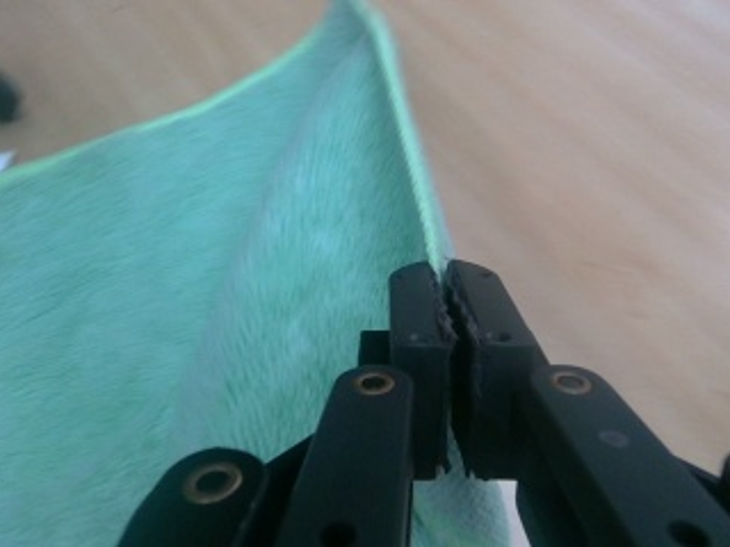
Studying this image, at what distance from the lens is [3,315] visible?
204 millimetres

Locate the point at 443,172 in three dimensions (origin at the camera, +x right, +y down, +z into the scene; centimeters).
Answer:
(3.6, -4.7, 22.7)

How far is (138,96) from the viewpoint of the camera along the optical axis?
251 millimetres

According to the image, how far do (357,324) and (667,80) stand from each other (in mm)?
206

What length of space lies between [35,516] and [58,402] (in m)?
0.04

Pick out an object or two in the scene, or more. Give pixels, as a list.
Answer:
- green hem (416, 194)

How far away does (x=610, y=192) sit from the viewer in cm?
21.9

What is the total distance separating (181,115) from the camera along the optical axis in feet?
0.80

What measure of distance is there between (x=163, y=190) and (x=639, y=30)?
26.0cm

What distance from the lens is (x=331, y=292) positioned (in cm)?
19.9

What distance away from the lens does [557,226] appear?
0.699ft

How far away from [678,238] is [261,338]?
18.3 cm

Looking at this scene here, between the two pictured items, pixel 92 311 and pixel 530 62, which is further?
pixel 530 62

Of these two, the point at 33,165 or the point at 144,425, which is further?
the point at 33,165

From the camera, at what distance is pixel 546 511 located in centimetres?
6.3

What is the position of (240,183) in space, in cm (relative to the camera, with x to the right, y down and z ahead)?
(-5.5, -4.0, 22.5)

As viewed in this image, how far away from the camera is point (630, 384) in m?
0.18
